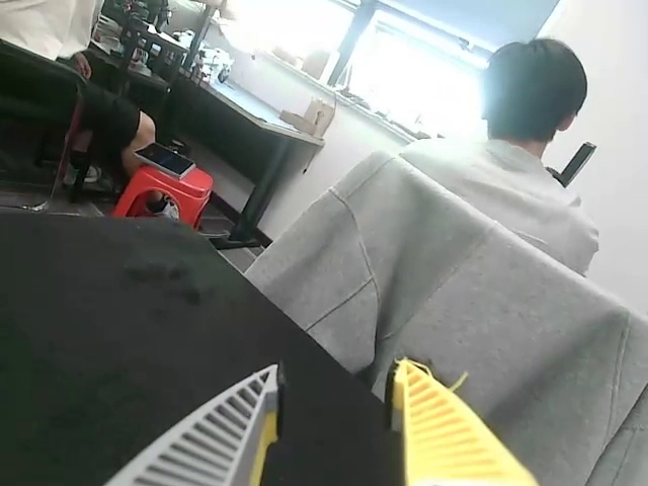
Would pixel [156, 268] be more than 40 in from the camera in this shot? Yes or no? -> No.
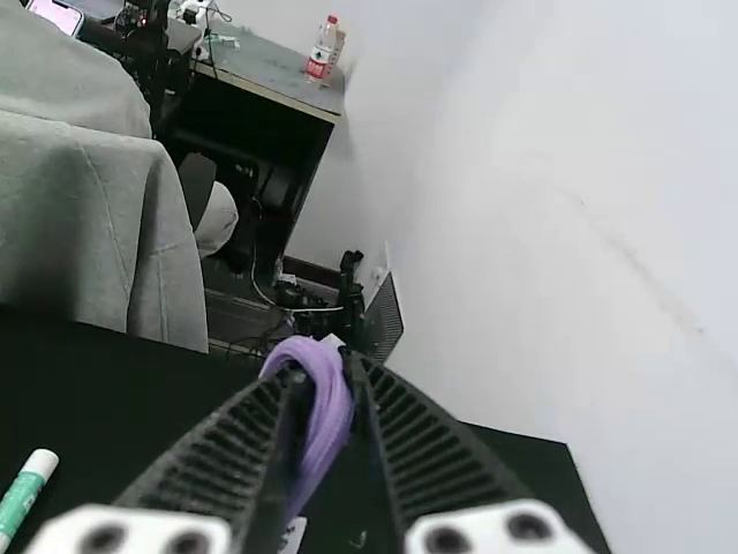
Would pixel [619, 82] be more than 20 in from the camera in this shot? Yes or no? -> Yes.
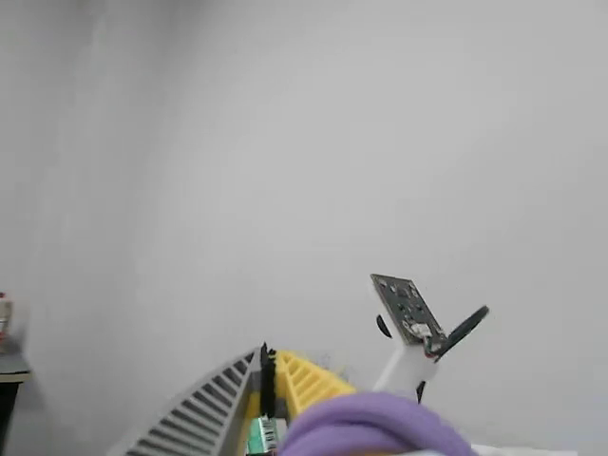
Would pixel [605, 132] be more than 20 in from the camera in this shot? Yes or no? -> No.
